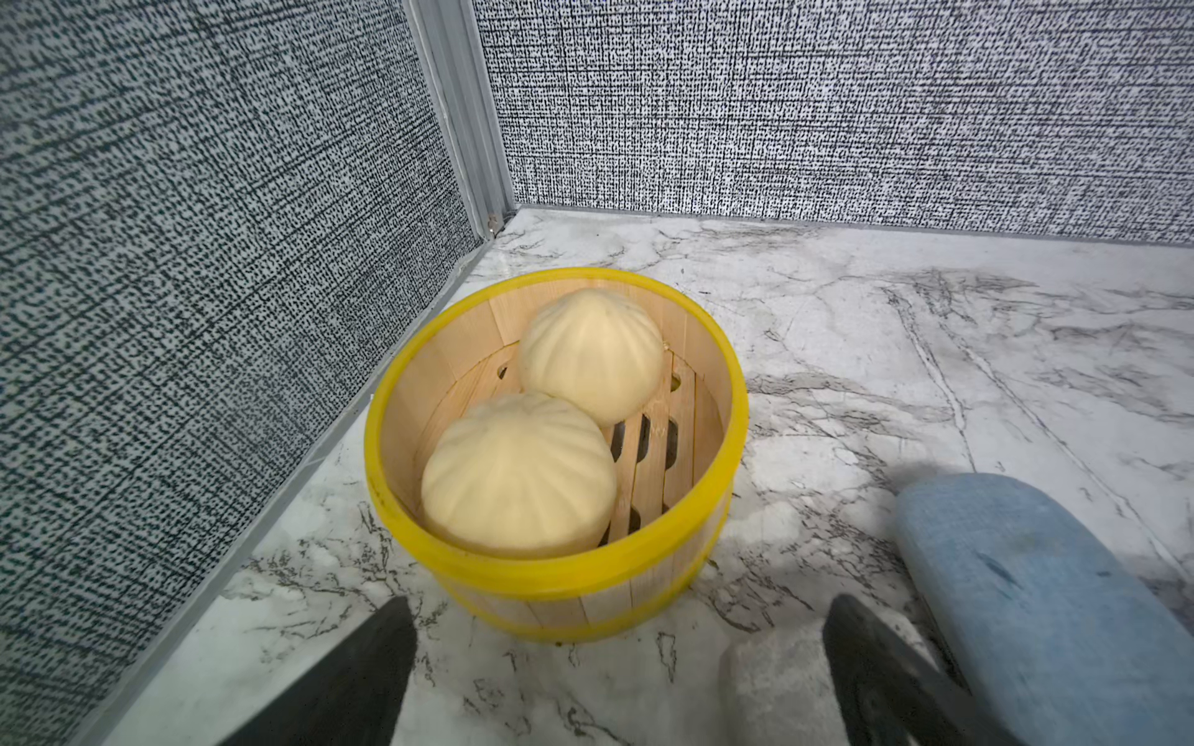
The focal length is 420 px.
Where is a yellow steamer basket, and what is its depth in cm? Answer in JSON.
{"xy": [555, 575], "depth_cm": 12.7}
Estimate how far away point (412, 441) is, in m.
0.18
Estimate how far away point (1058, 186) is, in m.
0.34
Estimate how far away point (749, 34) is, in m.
0.33
